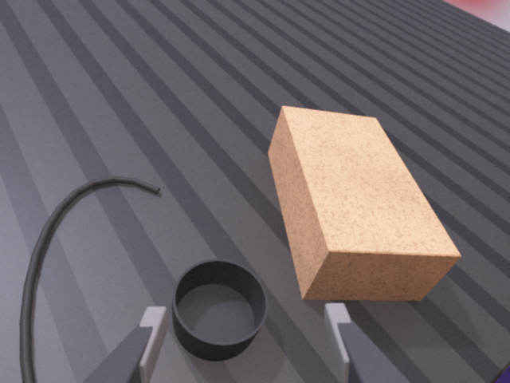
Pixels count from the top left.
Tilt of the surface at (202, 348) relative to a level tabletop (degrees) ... 86
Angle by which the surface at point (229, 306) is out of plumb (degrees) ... 90
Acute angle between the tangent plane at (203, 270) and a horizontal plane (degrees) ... 87
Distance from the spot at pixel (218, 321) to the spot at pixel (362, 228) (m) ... 0.104
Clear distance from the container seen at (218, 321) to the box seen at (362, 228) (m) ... 0.033
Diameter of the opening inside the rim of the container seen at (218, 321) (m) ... 0.051
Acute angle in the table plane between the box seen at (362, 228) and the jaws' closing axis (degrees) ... 84
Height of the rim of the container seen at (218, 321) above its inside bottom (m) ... 0.022
